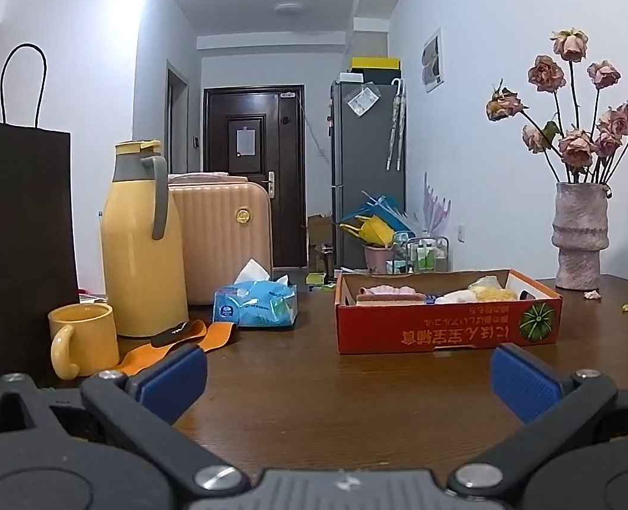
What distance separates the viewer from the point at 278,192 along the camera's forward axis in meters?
5.03

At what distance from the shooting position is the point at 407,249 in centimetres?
245.7

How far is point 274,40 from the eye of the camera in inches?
177.62

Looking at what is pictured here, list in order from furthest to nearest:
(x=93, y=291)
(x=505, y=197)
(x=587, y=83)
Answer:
(x=93, y=291) → (x=505, y=197) → (x=587, y=83)

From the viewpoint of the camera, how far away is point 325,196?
503.6cm

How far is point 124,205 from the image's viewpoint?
635 millimetres

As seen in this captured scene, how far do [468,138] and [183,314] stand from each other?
175.7cm

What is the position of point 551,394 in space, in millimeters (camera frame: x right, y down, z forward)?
(59, 36, 97)

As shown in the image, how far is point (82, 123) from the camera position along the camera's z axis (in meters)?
2.72

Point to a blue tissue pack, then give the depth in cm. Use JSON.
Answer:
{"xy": [255, 303], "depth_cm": 70.3}

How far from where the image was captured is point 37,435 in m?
0.06

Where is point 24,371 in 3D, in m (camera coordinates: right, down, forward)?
(-0.352, 0.143, 0.445)

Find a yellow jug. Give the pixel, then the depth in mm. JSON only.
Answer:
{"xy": [140, 246], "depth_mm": 640}

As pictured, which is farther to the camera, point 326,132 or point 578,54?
point 326,132

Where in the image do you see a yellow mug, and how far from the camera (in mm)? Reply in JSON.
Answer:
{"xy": [83, 337], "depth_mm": 497}

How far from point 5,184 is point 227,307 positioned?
0.39 m

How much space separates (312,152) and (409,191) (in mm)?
1965

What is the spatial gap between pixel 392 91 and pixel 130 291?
3044 millimetres

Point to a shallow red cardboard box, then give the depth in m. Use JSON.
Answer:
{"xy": [447, 326], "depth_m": 0.572}

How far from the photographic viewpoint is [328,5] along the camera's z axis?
3.74 metres

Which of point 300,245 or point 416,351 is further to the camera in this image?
point 300,245
